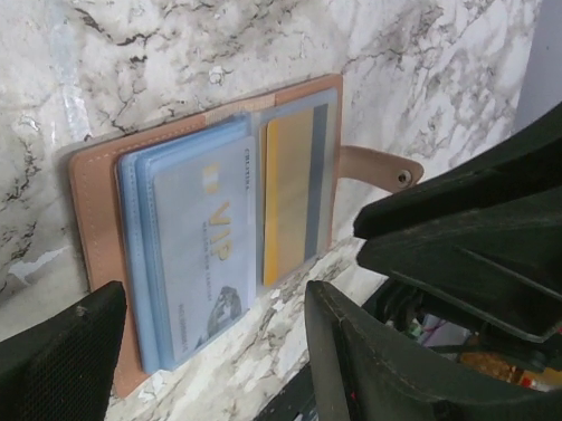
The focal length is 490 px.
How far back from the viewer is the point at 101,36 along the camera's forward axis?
0.14 meters

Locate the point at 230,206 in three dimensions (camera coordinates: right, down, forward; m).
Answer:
(-0.021, -0.002, 0.197)

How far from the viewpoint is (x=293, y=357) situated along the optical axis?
320mm

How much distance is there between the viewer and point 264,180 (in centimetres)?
21.7

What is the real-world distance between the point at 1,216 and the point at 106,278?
0.143 ft

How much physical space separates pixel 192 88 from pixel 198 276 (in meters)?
0.07

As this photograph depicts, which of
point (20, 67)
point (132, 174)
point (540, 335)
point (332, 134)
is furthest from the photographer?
point (332, 134)

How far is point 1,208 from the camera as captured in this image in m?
0.13

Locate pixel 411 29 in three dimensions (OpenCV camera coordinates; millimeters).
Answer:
(82, -115, 321)

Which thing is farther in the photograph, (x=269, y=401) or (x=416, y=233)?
(x=269, y=401)

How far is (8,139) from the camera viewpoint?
129mm

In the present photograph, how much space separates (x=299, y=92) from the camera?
22.6 centimetres

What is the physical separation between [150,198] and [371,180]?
5.51 inches

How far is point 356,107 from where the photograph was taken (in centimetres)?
29.0

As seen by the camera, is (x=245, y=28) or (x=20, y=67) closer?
(x=20, y=67)

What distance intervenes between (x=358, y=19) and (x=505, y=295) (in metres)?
0.16

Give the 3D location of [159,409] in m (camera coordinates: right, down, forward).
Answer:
(-0.057, 0.094, 0.219)

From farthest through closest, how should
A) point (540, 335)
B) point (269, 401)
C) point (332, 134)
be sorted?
point (269, 401) > point (332, 134) > point (540, 335)

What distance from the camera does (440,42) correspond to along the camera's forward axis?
0.37 metres

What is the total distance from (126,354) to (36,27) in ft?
0.39

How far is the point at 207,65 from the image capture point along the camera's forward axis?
0.18 m

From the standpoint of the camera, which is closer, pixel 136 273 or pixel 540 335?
pixel 136 273

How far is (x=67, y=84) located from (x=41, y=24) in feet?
0.06
